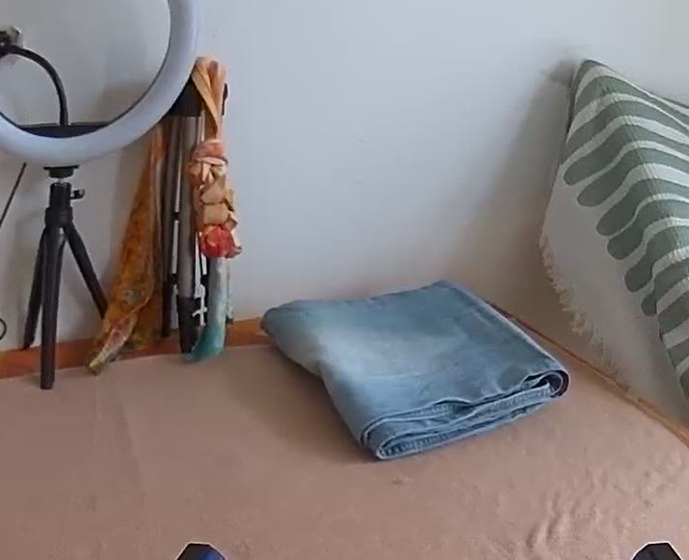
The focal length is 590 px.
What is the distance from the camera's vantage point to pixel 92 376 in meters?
0.54

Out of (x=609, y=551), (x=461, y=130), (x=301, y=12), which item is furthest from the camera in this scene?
(x=461, y=130)

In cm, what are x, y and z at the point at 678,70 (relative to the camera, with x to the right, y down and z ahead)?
(54.9, -38.7, 86.6)

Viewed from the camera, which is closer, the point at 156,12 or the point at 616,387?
the point at 156,12

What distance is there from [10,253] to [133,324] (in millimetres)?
160

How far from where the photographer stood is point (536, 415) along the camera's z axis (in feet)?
1.88

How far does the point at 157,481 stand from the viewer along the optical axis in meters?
0.43

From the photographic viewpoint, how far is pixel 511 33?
2.216 feet

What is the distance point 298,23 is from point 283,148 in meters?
0.13

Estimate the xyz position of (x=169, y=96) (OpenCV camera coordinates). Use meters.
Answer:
(-0.140, -0.148, 0.444)

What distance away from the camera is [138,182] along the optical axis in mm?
562

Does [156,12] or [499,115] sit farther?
[499,115]

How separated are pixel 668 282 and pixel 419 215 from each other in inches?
12.45

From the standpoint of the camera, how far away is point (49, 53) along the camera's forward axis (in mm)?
431

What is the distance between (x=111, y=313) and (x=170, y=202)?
0.438ft

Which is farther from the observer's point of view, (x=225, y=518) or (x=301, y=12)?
(x=301, y=12)

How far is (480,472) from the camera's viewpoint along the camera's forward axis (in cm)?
48.9

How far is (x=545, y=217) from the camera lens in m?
0.81

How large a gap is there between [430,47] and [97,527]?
1.868 ft

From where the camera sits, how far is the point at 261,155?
1.897 ft

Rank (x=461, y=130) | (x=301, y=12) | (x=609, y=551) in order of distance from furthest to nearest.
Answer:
(x=461, y=130)
(x=301, y=12)
(x=609, y=551)

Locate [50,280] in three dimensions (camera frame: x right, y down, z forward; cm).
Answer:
(-26.9, -1.0, 50.0)

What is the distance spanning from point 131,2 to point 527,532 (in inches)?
21.63
